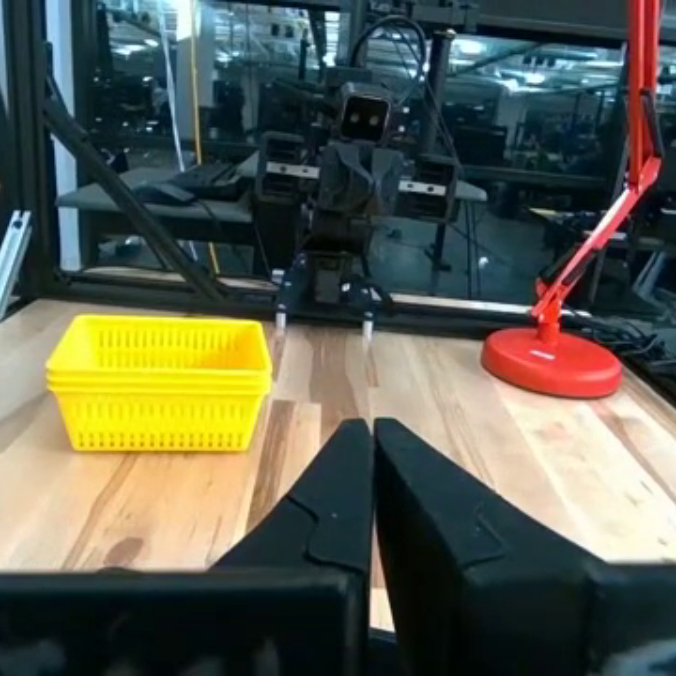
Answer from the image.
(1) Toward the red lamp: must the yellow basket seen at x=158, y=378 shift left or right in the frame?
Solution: right
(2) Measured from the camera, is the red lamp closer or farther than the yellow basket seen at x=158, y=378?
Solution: farther
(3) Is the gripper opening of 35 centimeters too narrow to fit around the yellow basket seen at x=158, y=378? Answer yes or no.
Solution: no
